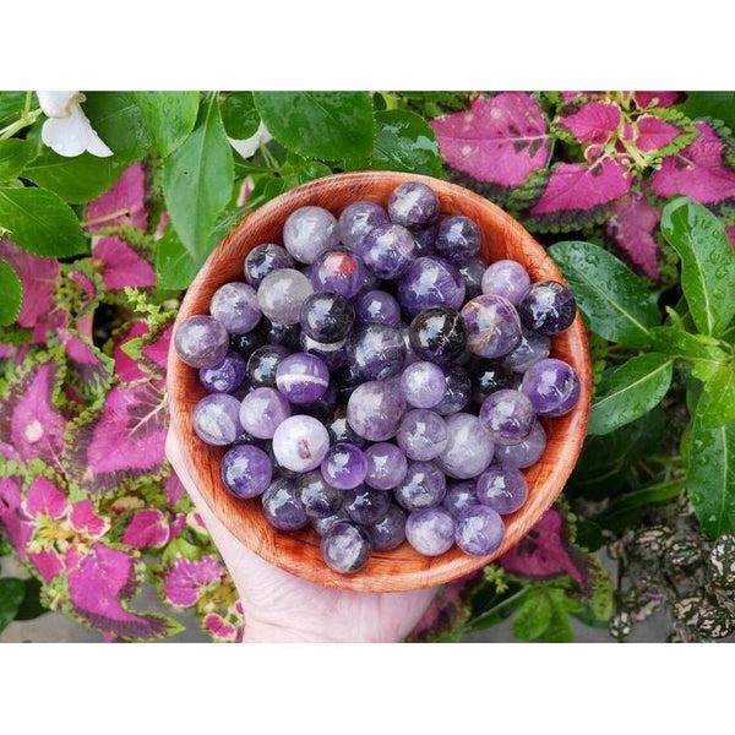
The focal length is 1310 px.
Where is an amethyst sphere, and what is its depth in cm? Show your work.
Pixel: (466, 447)
Opposite edges: (463, 479), (467, 413)
Size in the image = √((467 - 463)² + (479 - 413)²) = 66 px
Real size ≈ 2.5 cm
Distance = focal length · real size / size in the image = 1310 · 2.5 / 66 = 49.6 cm
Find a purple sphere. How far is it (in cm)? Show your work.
Pixel: (430, 286)
Opposite edges: (398, 290), (463, 281)
Size in the image = √((463 - 398)² + (290 - 281)²) = 66 px
Real size ≈ 2.5 cm
Distance = focal length · real size / size in the image = 1310 · 2.5 / 66 = 49.6 cm
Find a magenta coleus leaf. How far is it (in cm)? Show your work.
Pixel: (496, 140)
Opposite edges: (439, 142), (550, 137)
Size in the image = √((550 - 439)² + (142 - 137)²) = 111 px
Real size ≈ 4.9 cm
Distance = focal length · real size / size in the image = 1310 · 4.9 / 111 = 57.8 cm
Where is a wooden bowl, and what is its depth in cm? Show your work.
Pixel: (308, 543)
Opposite edges: (366, 591), (377, 172)
Size in the image = √((377 - 366)² + (591 - 172)²) = 419 px
Real size ≈ 16.1 cm
Distance = focal length · real size / size in the image = 1310 · 16.1 / 419 = 50.3 cm
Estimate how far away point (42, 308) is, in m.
0.613
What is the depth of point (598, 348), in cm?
59.7
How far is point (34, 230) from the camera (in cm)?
52.8
